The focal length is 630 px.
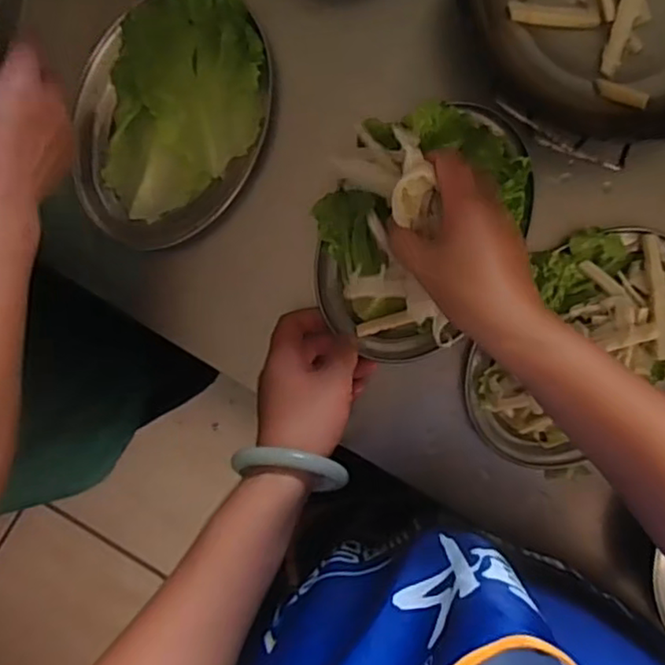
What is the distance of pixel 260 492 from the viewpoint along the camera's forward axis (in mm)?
400

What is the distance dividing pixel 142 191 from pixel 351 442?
261 mm

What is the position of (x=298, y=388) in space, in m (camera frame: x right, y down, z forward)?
(-0.020, 0.035, 0.431)

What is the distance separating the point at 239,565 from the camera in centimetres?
38.4

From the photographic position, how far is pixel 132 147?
0.508 metres

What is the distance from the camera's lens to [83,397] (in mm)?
751

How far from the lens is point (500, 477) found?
20.34 inches

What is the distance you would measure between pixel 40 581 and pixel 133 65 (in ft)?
3.958

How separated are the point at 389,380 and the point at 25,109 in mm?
321

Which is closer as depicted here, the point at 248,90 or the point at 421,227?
the point at 421,227

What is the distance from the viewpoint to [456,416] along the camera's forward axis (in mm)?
511

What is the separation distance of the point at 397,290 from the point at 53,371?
43.5 cm

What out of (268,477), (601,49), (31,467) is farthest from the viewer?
(31,467)

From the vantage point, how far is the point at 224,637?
37.7 cm

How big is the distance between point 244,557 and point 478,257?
22.4 cm

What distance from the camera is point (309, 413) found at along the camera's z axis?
42.4cm

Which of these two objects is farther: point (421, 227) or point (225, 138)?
point (225, 138)

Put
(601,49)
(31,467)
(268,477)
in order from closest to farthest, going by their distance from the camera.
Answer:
(268,477) < (601,49) < (31,467)

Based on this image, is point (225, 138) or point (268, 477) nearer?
point (268, 477)

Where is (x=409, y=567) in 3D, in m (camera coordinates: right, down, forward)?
(0.046, 0.130, 0.367)

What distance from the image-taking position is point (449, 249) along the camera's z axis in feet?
1.274

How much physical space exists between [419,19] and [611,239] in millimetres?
252

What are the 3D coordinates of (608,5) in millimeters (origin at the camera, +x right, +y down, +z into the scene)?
(213, -252, 439)
